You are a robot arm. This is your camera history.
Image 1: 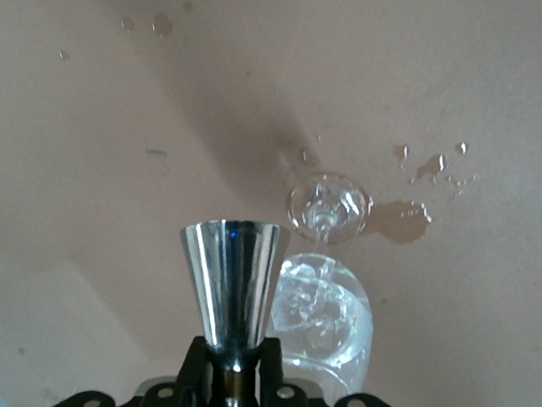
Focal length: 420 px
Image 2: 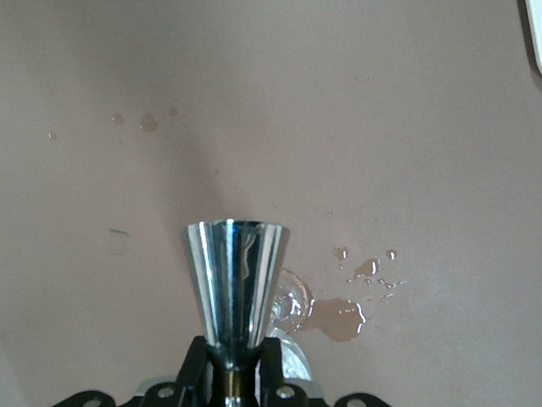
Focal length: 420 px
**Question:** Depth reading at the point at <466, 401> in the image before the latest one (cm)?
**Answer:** 45.0 centimetres.

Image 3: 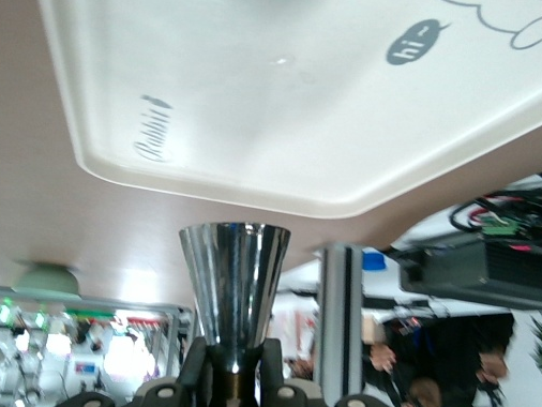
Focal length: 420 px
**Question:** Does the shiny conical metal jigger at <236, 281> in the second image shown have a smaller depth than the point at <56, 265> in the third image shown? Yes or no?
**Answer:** Yes.

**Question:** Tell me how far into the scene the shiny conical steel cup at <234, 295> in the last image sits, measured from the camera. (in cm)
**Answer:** 13.3 centimetres.

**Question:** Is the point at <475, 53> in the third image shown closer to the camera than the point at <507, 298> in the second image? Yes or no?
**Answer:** Yes.

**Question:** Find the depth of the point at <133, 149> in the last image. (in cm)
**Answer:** 29.0 centimetres.

